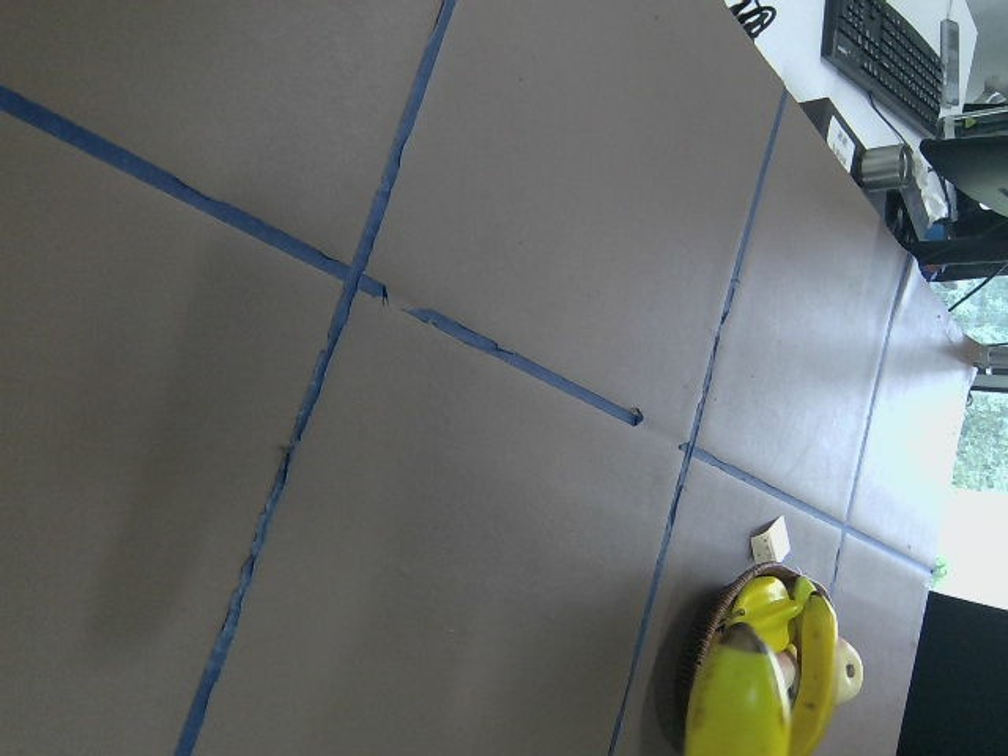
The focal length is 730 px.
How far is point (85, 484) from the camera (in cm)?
34.8
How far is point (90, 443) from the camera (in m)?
0.35
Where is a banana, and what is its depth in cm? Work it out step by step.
Pixel: (741, 709)
Opposite edges: (692, 689), (785, 689)
Apparent size = 785 - 692 = 93 px
Actual size: about 8.3 cm
Depth = focal length * actual size / apparent size = 730 * 8.3 / 93 = 65.2 cm
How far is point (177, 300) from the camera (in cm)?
37.1
